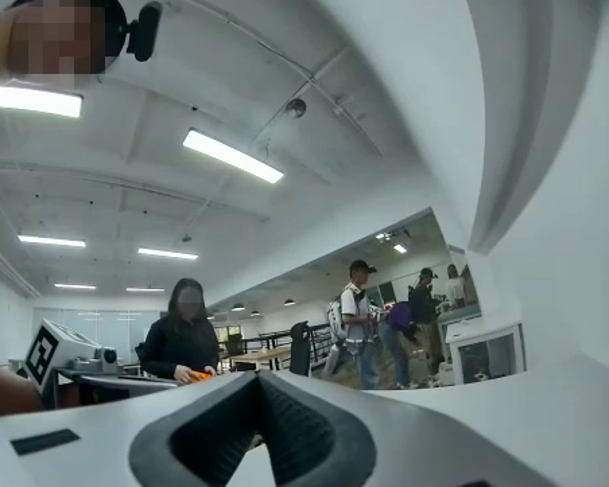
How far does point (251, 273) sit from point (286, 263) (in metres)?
1.133

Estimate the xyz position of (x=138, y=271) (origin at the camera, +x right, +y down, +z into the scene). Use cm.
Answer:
(-497.4, 72.0, 476.4)

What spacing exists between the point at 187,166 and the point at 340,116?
2.163 metres

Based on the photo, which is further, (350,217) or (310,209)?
(310,209)

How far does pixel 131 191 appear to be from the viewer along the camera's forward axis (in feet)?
8.828

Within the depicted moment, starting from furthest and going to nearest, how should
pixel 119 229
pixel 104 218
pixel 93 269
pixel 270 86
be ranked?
pixel 93 269 → pixel 119 229 → pixel 104 218 → pixel 270 86

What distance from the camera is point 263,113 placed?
2.098 meters

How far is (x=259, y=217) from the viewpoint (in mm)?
4351

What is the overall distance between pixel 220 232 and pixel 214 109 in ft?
10.707

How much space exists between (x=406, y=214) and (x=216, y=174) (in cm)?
277.3

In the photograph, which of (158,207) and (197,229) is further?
(197,229)

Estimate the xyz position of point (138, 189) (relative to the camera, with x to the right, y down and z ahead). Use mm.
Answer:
(-2501, -947, 2459)

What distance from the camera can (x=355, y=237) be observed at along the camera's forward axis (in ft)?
10.227

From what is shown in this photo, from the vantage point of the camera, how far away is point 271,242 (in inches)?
167.95

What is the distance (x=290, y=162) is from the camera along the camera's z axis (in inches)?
120.26

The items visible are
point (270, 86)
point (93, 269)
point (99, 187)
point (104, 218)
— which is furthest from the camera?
point (93, 269)

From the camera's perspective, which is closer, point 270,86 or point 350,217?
point 270,86

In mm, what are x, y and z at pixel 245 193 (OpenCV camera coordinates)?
(-1031, -938, 3555)

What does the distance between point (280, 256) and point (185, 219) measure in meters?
2.236

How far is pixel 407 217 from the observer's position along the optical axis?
2657mm

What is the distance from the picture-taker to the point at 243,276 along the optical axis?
471.9cm

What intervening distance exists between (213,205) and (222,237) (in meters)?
1.544

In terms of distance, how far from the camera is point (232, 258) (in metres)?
5.139
